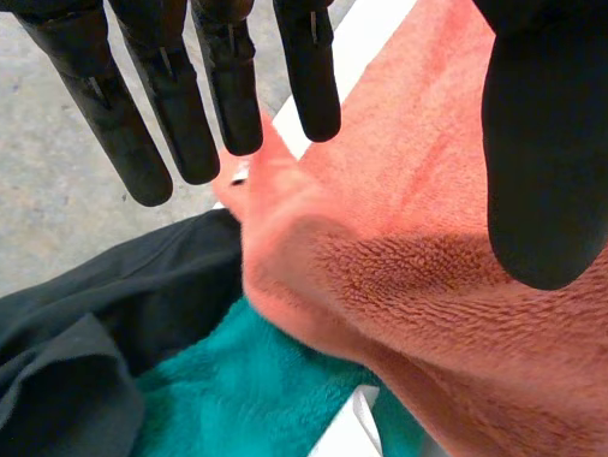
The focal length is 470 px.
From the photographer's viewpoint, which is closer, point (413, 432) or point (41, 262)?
point (413, 432)

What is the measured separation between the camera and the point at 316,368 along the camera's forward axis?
21.9cm

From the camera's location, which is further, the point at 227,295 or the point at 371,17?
the point at 371,17

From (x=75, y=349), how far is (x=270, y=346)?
9.3 centimetres

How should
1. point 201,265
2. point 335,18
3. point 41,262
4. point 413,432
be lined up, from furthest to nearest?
point 335,18 > point 41,262 > point 201,265 > point 413,432

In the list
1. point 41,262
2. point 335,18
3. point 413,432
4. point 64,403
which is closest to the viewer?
point 413,432

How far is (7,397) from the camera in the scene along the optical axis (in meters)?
0.184

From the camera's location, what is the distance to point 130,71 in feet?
1.905

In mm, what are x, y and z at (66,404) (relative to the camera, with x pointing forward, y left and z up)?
(202, 104, -77)

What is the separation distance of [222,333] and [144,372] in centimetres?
5.8

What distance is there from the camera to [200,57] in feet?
2.021

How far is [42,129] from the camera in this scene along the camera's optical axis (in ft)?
1.812

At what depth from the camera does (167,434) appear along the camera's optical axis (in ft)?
0.676

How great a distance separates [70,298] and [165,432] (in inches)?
4.35

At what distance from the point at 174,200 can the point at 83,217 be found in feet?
0.369

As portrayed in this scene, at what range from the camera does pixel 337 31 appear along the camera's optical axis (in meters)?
0.674

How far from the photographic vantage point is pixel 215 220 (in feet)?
1.147

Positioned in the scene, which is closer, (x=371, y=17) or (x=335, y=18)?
(x=371, y=17)

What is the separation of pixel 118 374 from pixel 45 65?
0.477 m

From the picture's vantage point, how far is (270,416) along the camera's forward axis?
0.201 metres

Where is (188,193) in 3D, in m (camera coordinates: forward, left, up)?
(0.630, 0.154, 0.046)

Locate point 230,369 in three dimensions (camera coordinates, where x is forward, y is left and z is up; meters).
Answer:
(0.241, 0.038, -0.073)

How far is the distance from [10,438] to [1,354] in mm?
77
